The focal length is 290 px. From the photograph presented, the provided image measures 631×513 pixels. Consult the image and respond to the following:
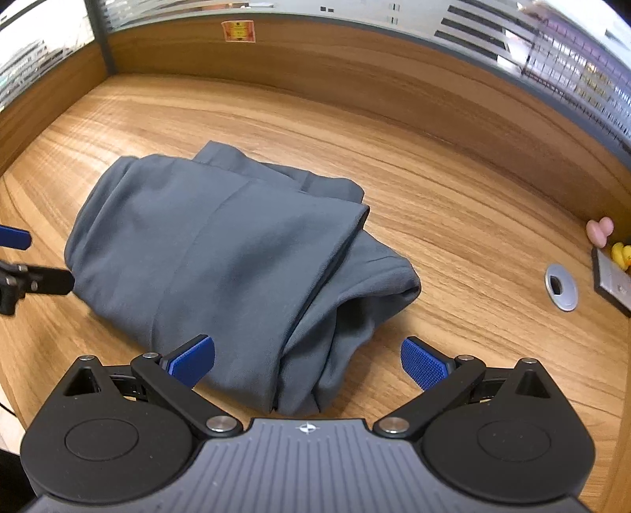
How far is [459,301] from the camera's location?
22.9 cm

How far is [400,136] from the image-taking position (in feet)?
1.112

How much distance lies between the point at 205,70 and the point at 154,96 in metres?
0.107

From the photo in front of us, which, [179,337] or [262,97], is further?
[262,97]

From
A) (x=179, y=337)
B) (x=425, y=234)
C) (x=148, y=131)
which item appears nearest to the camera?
(x=179, y=337)

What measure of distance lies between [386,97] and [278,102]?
0.158 m

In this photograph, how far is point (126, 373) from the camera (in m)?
0.075

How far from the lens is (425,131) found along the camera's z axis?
0.346 meters

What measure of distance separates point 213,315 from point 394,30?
14.29 inches

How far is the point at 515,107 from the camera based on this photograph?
0.241m

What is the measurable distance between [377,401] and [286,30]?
0.455 meters

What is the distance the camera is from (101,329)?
0.718ft

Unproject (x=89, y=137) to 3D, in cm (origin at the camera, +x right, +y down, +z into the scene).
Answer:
(-37.9, -23.6, 37.9)

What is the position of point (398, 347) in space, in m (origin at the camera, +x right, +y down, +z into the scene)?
(0.078, 0.063, 0.214)

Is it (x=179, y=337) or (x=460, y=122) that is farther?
(x=460, y=122)

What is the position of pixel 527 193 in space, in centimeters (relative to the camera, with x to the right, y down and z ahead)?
(31.6, -10.3, 29.8)

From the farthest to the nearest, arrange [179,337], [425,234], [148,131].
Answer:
[148,131] > [425,234] > [179,337]

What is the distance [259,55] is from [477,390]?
48.5 cm

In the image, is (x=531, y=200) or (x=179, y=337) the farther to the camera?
(x=531, y=200)

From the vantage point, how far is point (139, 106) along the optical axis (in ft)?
1.347

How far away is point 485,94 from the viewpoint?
25.5 cm

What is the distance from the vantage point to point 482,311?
22.4 centimetres

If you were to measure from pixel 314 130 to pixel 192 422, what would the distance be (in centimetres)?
35.8
